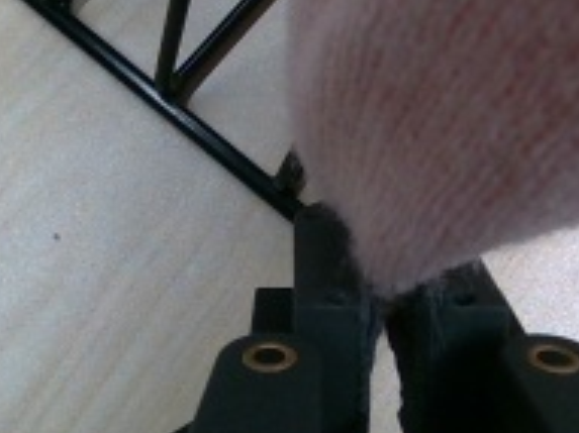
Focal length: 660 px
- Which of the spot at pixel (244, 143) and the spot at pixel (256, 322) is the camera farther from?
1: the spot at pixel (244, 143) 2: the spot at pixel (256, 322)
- 1
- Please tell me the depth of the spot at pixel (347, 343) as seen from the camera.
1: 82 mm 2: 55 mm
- 1
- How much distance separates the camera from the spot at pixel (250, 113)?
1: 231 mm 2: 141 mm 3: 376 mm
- 2
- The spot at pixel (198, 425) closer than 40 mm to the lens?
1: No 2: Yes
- 1
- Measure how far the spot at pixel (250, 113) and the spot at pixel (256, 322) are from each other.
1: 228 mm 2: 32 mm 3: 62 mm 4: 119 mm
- 3
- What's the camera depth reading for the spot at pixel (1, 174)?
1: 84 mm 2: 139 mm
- 2
